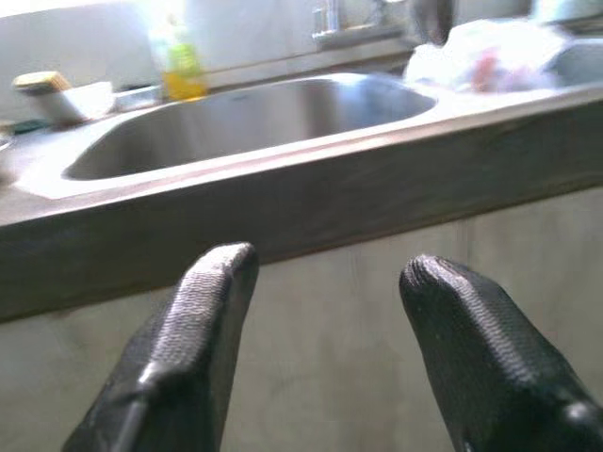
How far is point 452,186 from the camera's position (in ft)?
1.038

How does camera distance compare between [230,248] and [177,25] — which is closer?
[230,248]

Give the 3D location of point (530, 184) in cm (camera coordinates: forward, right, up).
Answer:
(33.1, 19.9, 3.7)

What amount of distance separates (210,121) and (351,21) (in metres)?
0.340

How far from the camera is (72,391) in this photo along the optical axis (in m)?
0.377

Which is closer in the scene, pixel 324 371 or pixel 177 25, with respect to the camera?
pixel 324 371

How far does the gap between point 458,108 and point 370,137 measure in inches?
3.95

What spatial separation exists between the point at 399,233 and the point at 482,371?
28.1cm

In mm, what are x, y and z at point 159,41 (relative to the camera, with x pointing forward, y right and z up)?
(670, -251, 325)

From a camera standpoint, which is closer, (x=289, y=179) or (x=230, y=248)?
(x=230, y=248)

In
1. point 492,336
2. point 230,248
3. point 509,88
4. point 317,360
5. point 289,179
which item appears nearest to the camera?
point 492,336

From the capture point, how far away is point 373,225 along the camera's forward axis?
0.322 meters

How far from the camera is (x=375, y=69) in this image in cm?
71.1

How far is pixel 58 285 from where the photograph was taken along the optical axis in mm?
302

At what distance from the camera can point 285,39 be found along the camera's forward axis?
753mm

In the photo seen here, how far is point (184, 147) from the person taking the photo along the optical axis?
720mm

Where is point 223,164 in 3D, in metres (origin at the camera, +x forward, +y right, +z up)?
(0.310, -0.064, 0.050)

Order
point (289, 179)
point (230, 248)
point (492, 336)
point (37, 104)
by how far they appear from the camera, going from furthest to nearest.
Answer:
point (37, 104) > point (289, 179) > point (230, 248) > point (492, 336)

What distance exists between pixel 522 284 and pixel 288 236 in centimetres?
27.2

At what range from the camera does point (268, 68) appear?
77.4cm

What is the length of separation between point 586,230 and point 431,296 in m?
0.395

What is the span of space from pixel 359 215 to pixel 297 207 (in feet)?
0.173

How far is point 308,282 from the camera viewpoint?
1.164 ft
